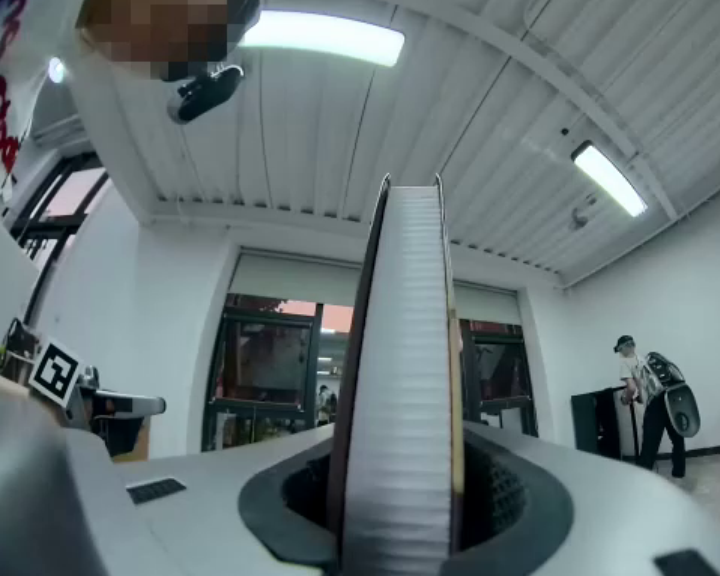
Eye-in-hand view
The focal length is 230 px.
Q: How far is the spot at 274,200 from where the picture was taken? [m] Round it.
A: 2.3 m.
Q: How far is the spot at 577,175 from where the picture was taken? [m] Round it.
A: 1.5 m.
Q: How far is the spot at 296,146 from where the picture was taken? [m] Round it.
A: 1.8 m.
Q: How far is the spot at 568,257 from where the picture was taken? [m] Round it.
A: 2.5 m.
Q: How far is the spot at 489,372 from where the picture was taken? [m] Round it.
A: 2.4 m.
Q: How far is the spot at 215,324 from where the picture was taken? [m] Round it.
A: 2.1 m.
Q: depth from camera for the spot at 547,140
[m] Round it.
A: 1.3 m.
Q: Q: distance between the spot at 489,372 and the spot at 215,324? [m] Round it.
A: 3.1 m.
